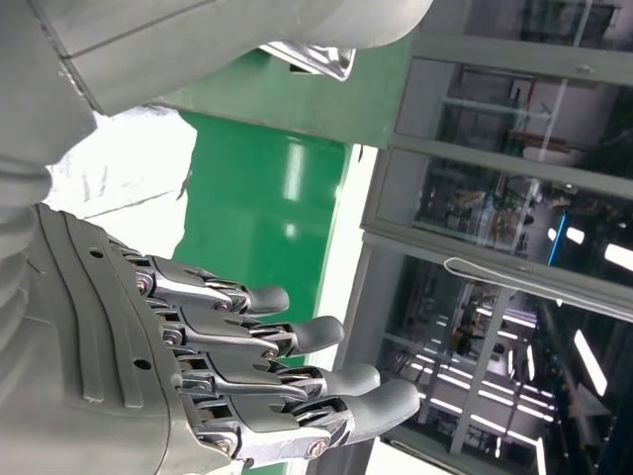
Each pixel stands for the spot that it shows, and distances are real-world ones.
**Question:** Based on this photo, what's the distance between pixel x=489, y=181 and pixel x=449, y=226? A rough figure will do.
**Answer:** Roughly 0.4 m.

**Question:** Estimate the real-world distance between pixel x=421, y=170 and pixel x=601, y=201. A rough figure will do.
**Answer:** Close to 1.1 m.

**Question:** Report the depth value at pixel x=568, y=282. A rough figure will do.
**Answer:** Somewhere near 2.4 m.

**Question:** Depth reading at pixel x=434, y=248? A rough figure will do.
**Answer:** About 2.6 m from the camera.

